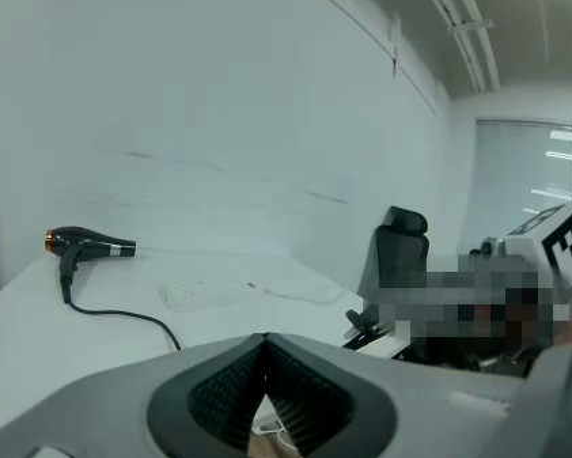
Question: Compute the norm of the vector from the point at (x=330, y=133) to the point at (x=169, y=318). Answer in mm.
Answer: 972

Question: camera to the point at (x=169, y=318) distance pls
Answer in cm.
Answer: 31.3

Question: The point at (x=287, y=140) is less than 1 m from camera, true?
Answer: yes

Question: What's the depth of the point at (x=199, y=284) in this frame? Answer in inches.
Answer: 16.4

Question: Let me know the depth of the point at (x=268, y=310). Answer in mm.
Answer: 436

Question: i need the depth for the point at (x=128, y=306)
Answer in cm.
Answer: 30.3

